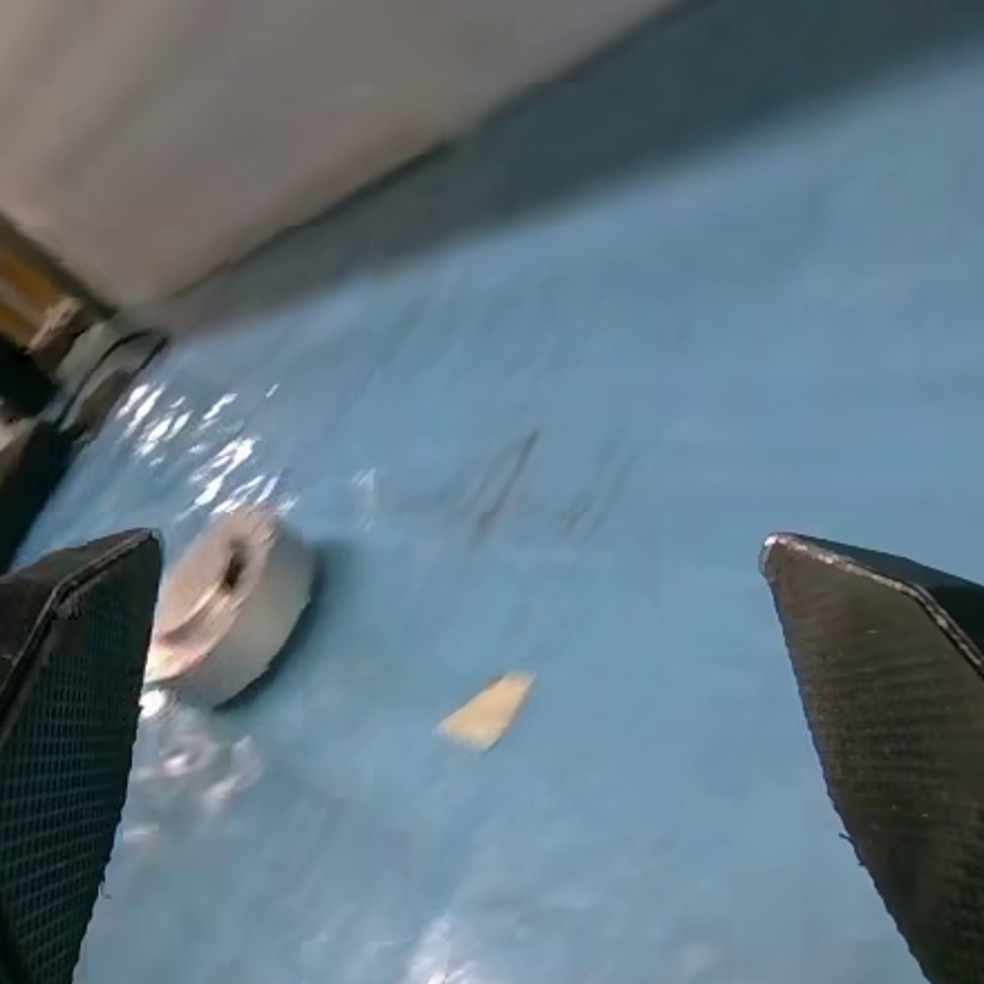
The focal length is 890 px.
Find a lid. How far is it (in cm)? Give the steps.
Position in the image: (226, 602)
Edge pixels: (181, 697), (272, 515)
Apparent size = √((272 - 181)² + (697 - 515)²) = 203 px
True size ≈ 9.2 cm
Depth = focal length × true size / apparent size = 890 × 9.2 / 203 = 40.3 cm
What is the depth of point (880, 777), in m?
0.080
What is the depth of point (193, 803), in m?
0.368
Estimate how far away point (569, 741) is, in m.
0.253
